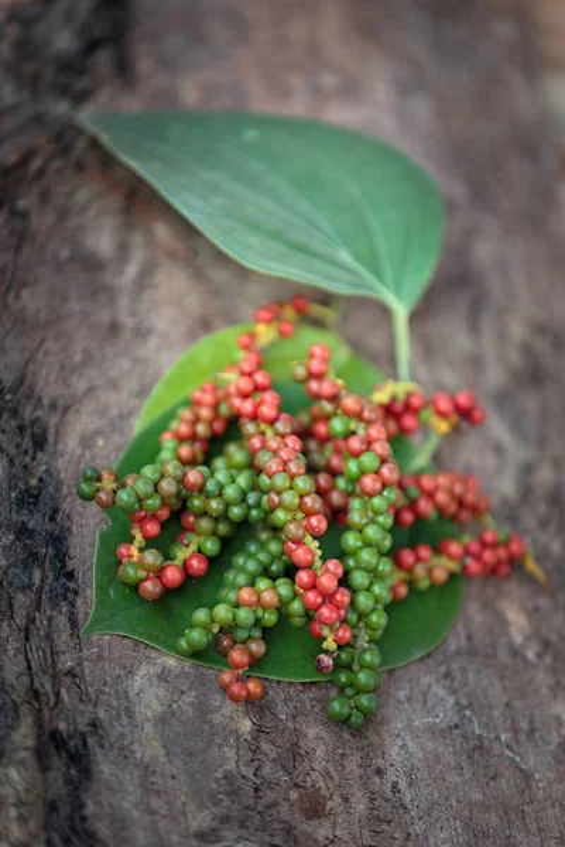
Determine whether the pile of berry at <298, 513> is positioned at a distance of less than 80cm from the camera.
Answer: Yes
What's the distance to the leaf stem at <401, 343> from the camera position (centimetres)?
Answer: Approximately 40.5cm
Given 20cm, is the broad green leaf beneath berries at <281, 640> nearer the camera than that?
Answer: No
Answer this for the image: the spot at pixel <421, 511> closer to the camera than the spot at pixel <471, 274>?
Answer: Yes
70cm: is the spot at pixel <246, 338> farther than that from the camera?
Answer: No
